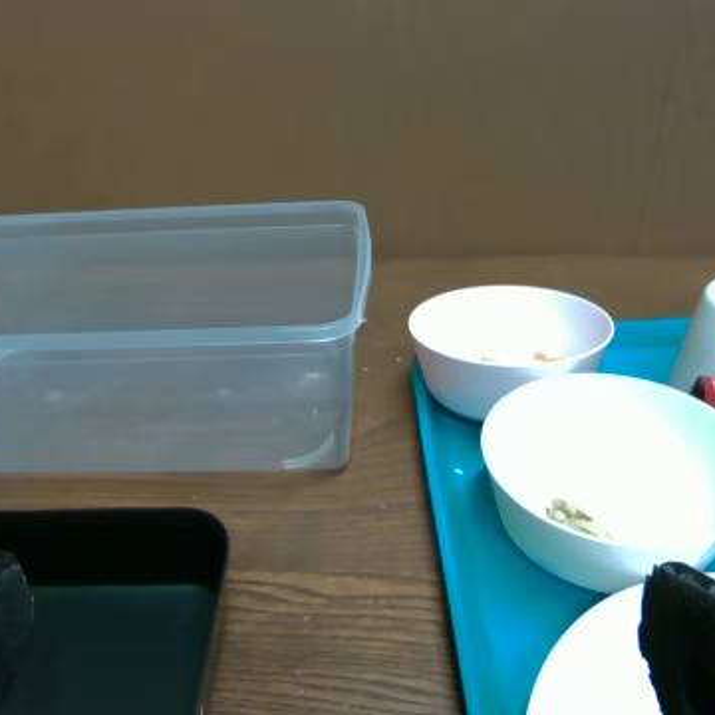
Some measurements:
Question: What do the fingertips have to move, sideways, up/down and forward/back, to reach the teal tray located at (515, 604)?
Answer: 0.078 m right, 0.148 m down, 0.135 m forward

Question: Report the distance the black tray located at (122, 565) lies ahead of the fingertips along the gripper's heading.
Answer: approximately 0.152 m

Question: The black tray located at (122, 565), left or right of the fingertips, and how much?
Answer: 0.098 m left

